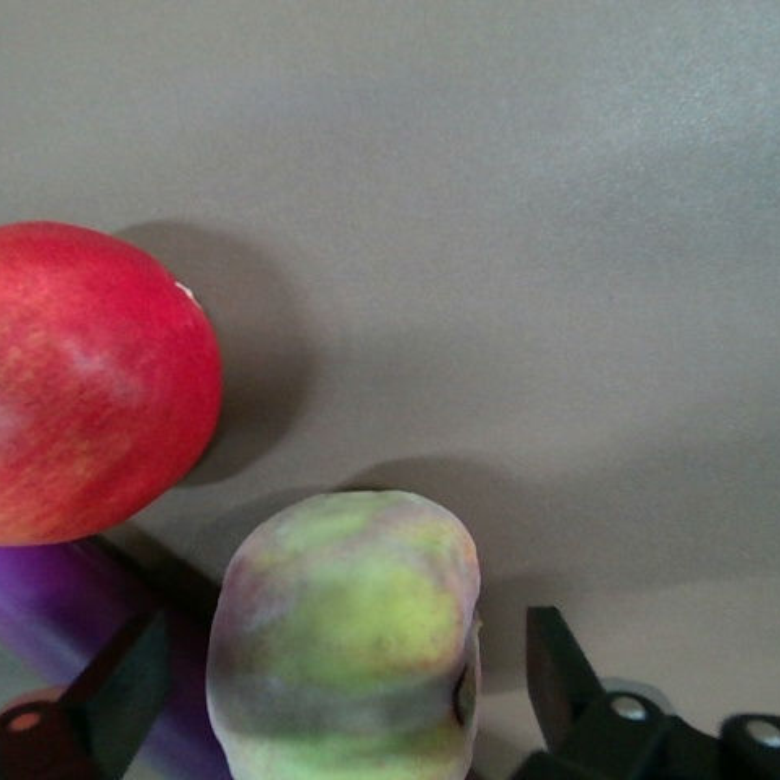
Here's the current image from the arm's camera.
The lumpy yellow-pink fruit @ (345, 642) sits 4 centimetres from the gripper's fingertips.
